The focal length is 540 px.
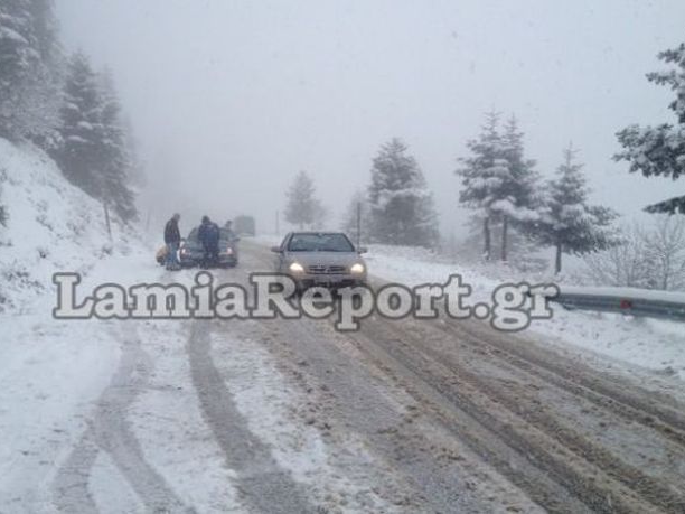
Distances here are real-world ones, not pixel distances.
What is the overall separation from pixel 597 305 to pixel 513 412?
20.1ft

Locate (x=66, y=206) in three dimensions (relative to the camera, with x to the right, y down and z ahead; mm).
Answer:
(-12010, -2193, 22912)

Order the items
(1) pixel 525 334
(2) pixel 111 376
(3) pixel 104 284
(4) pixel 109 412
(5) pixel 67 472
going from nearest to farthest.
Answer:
(5) pixel 67 472
(4) pixel 109 412
(2) pixel 111 376
(1) pixel 525 334
(3) pixel 104 284

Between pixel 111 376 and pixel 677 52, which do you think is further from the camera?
pixel 677 52

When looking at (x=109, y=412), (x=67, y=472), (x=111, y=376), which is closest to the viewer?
(x=67, y=472)

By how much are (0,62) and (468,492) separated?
33.4 meters

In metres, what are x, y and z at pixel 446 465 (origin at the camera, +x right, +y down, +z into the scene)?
(0.88, 1.79, 4.68)

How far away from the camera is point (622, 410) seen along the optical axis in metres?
6.17

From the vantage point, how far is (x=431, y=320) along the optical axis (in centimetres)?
1063

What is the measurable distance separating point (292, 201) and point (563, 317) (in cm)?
4888

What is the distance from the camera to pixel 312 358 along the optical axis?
7.82m

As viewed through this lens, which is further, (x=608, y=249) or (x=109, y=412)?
(x=608, y=249)

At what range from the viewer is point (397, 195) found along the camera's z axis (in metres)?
39.4

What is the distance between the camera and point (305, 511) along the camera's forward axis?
3.90m

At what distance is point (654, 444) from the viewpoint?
17.4 ft

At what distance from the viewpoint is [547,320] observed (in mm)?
10982

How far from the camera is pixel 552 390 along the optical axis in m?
6.75

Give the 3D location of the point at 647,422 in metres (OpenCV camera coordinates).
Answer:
(3.18, 1.73, 5.82)

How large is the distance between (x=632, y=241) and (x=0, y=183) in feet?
120

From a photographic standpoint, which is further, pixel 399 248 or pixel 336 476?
pixel 399 248

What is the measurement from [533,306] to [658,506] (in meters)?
7.98

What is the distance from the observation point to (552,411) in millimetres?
6036

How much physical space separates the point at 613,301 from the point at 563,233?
24176mm
